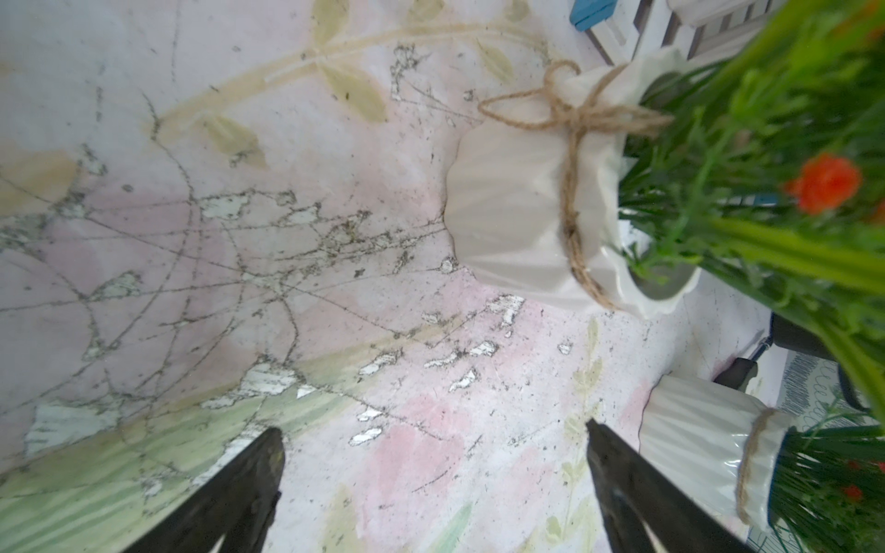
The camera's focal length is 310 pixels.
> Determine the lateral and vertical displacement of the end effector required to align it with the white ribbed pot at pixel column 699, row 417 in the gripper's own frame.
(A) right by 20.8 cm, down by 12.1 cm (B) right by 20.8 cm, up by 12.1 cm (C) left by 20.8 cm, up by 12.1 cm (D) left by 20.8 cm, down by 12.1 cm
A
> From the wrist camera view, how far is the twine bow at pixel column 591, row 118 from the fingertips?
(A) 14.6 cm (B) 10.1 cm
B
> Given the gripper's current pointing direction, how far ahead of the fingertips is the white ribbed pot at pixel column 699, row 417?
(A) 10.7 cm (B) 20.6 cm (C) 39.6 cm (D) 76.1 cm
A
